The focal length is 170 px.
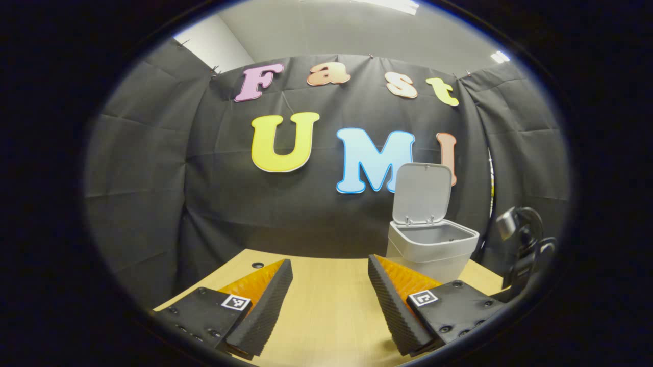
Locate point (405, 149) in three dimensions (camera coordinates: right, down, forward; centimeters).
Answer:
(40.1, -22.5, 73.0)

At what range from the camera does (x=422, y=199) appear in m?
0.484

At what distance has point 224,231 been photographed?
790 mm

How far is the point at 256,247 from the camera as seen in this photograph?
79.7cm

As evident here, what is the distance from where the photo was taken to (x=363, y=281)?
1.820 ft

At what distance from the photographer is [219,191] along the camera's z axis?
0.773 metres

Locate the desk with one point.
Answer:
(326, 316)

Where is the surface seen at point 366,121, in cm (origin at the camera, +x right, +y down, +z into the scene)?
(20.9, -38.7, 74.9)

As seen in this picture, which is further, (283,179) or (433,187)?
(283,179)

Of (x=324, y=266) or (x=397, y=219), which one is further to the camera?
(x=324, y=266)

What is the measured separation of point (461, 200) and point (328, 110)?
39.06 inches

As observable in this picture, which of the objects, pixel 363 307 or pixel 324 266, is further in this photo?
pixel 324 266

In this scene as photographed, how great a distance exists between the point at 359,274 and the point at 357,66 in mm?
1295

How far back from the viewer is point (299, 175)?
763mm

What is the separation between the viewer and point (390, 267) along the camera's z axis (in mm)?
111

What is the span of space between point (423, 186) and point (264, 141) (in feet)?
2.429

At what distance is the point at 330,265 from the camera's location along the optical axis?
703mm

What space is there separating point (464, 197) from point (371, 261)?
3.408 ft
